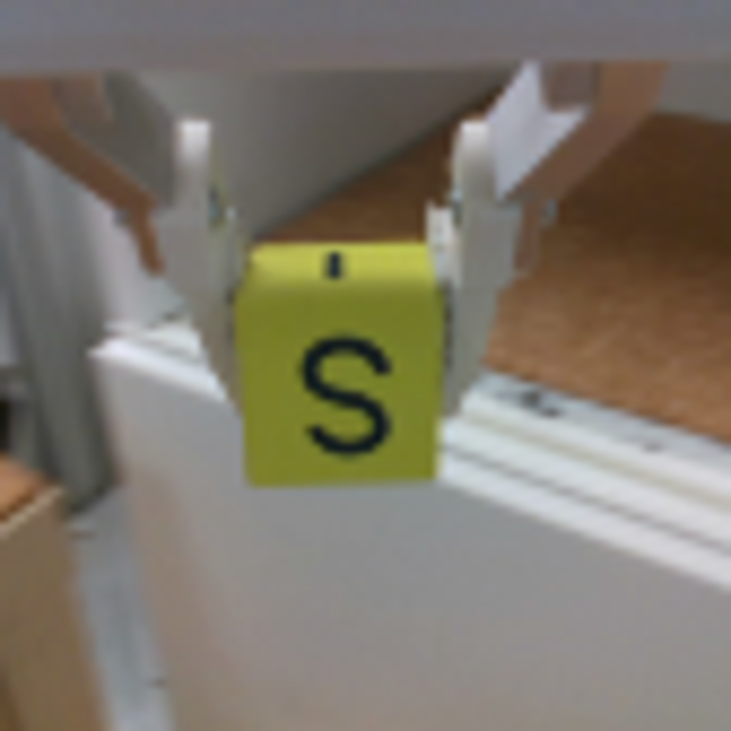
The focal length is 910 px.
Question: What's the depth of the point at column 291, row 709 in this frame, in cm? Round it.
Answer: 38cm

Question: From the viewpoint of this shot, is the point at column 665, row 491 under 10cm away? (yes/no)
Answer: no

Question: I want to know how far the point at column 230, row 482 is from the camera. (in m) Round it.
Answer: 0.34m

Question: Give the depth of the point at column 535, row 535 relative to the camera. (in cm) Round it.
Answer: 28cm

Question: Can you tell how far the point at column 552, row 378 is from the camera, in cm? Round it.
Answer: 32cm

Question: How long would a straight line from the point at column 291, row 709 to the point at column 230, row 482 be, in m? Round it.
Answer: 0.11m

